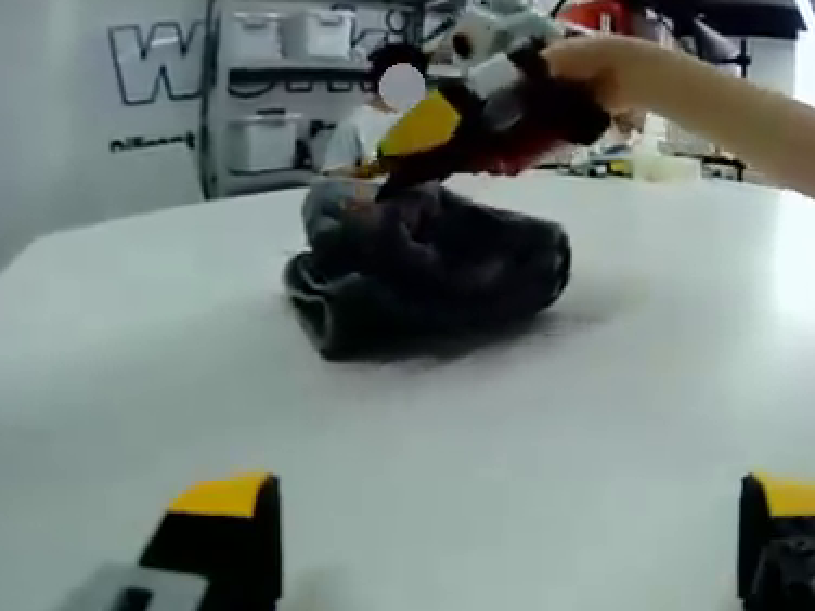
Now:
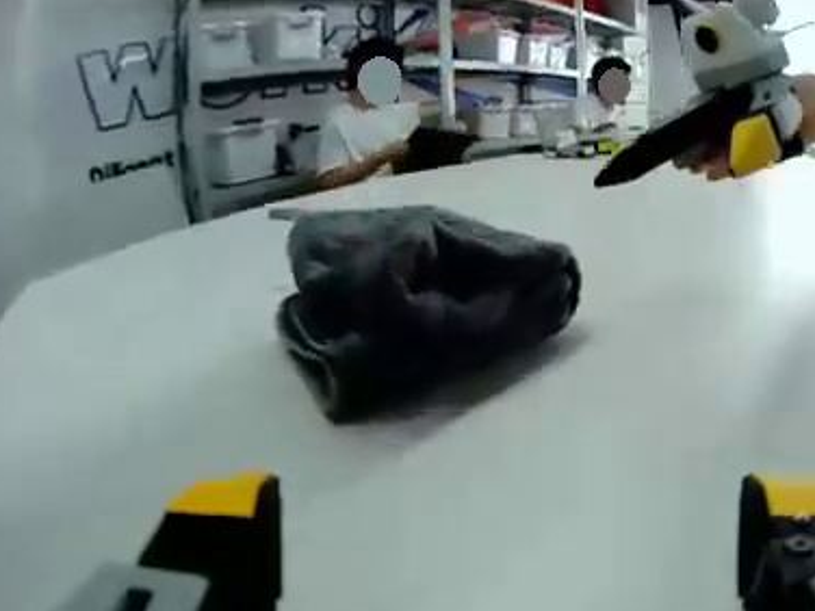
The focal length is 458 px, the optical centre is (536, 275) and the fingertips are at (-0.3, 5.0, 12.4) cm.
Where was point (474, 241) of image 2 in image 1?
[474, 206]
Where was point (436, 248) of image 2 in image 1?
[440, 205]
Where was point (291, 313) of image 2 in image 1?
[299, 267]
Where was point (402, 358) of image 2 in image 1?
[402, 307]
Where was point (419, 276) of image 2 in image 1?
[422, 228]
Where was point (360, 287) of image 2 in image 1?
[368, 235]
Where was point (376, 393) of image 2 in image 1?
[370, 337]
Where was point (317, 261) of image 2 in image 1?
[329, 216]
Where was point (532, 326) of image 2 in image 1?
[526, 295]
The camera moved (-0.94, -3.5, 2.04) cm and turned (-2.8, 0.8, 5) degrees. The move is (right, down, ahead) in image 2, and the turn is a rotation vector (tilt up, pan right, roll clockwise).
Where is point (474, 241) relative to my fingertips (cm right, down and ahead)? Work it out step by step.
Same point in image 1: (474, 206)
Lens distortion: small
With the camera's turn undone = (474, 206) rotated by (2.8, -0.8, -5) degrees = (460, 189)
Parallax in y = 189 − 241 = -52 px
Pixels from centre = 189 − 275 = -86 px
Depth = (focal length × move down − pixels from centre × move ahead) ÷ parallax = (458 × (-3.5) − (-86) × 2.04) ÷ (-52) = (-1603 − (-175.44)) ÷ (-52) = -1427.56 ÷ (-52) = 27.5 cm
Right of the camera = (x − centre x) × depth ÷ focal length = (474 − 536) × 27.5 ÷ 458 = -3.7 cm
Down from the camera = (y − centre y) × depth ÷ focal length = (241 − 275) × 27.5 ÷ 458 = -2.0 cm
From the fingertips = (right, down, depth) − fingertips = (-3.7, -2.0, 27.5) − (-0.3, 5.0, 12.4) = (-3.4, -7.0, 15.1) cm
Between the fingers? no
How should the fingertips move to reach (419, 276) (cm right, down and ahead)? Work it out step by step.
Same point in image 1: (422, 228)
Lens distortion: small
With the camera's turn undone = (422, 228) rotated by (2.8, -0.8, -5) degrees = (410, 216)
Parallax in y = 216 − 276 = -60 px
Pixels from centre = 216 − 275 = -59 px
Depth = (focal length × move down − pixels from centre × move ahead) ÷ parallax = (458 × (-3.5) − (-59) × 2.04) ÷ (-60) = (-1603 − (-120.36)) ÷ (-60) = -1482.64 ÷ (-60) = 24.7 cm
Right of the camera ≈ -6.5 cm
Down from the camera ≈ 0.1 cm
From the fingertips = (right, down, depth) − fingertips = (-6.5, 0.1, 24.7) − (-0.3, 5.0, 12.4) = (-6.2, -4.9, 12.3) cm
Between the fingers? no
